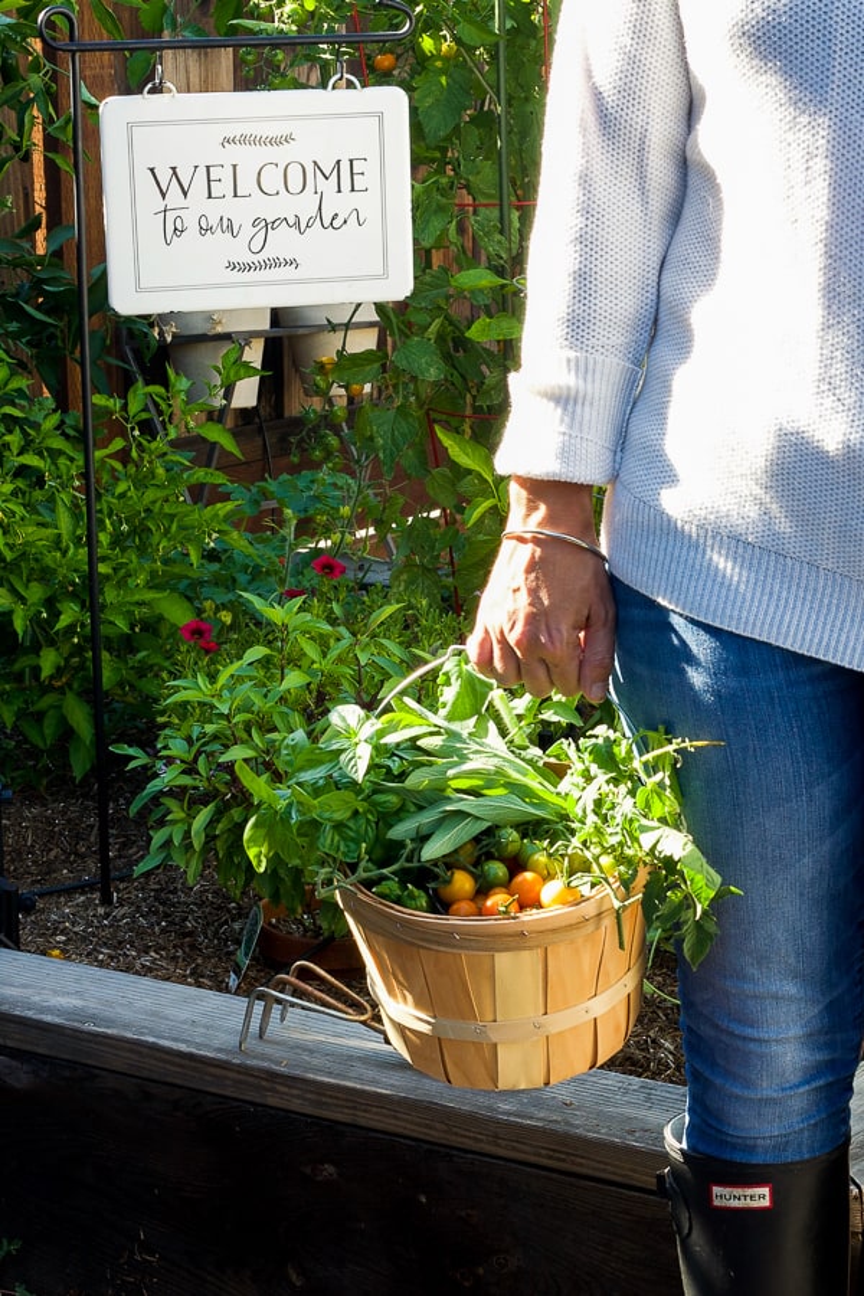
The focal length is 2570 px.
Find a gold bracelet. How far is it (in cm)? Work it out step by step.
Pixel: (555, 537)
Opposite edges: (501, 532), (605, 555)
Apparent size = √((605 − 501)² + (555 − 532)²) = 107 px
Physical size ≈ 6.8 cm
Distance from the camera = focal length × physical size / apparent size = 2570 × 6.8 / 107 = 163.3 cm
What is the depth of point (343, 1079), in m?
2.069
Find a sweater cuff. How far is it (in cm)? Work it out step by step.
Pixel: (568, 418)
Opposite edges: (509, 475), (622, 363)
Apparent size = √((622 − 509)² + (475 − 363)²) = 159 px
Physical size ≈ 10.2 cm
Distance from the camera = focal length × physical size / apparent size = 2570 × 10.2 / 159 = 164.9 cm
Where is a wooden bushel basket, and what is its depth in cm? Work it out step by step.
Pixel: (503, 988)
Opposite edges: (367, 977), (641, 997)
Apparent size = √((641 − 367)² + (997 − 977)²) = 275 px
Physical size ≈ 19.0 cm
Distance from the camera = focal length × physical size / apparent size = 2570 × 19.0 / 275 = 177.6 cm
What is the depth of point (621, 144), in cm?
162.0
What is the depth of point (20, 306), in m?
3.116
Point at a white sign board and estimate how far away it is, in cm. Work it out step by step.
Pixel: (255, 199)
Opposite edges: (105, 205), (408, 190)
Apparent size = √((408 − 105)² + (205 − 190)²) = 303 px
Physical size ≈ 28.1 cm
Distance from the camera = focal length × physical size / apparent size = 2570 × 28.1 / 303 = 238.3 cm
